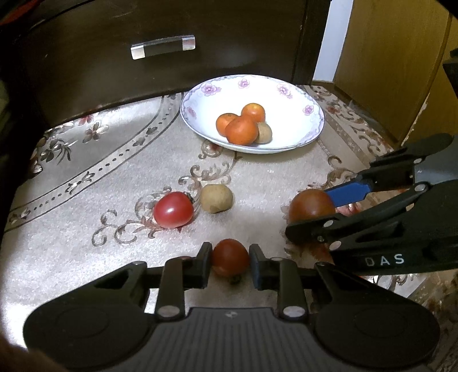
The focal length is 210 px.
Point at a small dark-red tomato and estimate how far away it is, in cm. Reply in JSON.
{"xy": [230, 257], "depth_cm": 13.5}
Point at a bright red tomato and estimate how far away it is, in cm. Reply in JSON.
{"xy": [172, 209], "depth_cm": 16.7}
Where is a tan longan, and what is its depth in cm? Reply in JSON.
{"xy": [216, 198], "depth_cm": 17.8}
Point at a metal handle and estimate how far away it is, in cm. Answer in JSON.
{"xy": [162, 47], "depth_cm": 22.3}
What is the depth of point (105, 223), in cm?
17.8
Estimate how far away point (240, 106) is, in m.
0.283
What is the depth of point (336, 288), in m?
0.069
